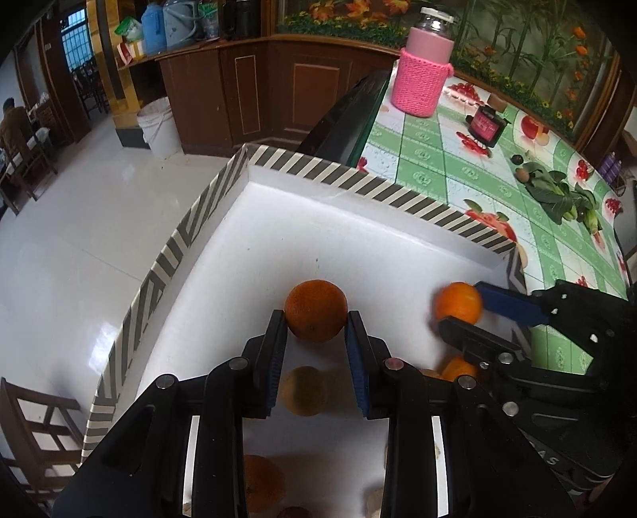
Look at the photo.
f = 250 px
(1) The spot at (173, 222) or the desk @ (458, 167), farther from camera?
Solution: The spot at (173, 222).
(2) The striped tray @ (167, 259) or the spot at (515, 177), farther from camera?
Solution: The spot at (515, 177).
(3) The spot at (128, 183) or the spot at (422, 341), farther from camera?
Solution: The spot at (128, 183).
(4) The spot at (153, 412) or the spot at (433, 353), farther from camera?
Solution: The spot at (433, 353).
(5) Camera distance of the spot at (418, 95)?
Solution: 28.3 cm.
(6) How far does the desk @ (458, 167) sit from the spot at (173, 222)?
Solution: 124.9 cm.
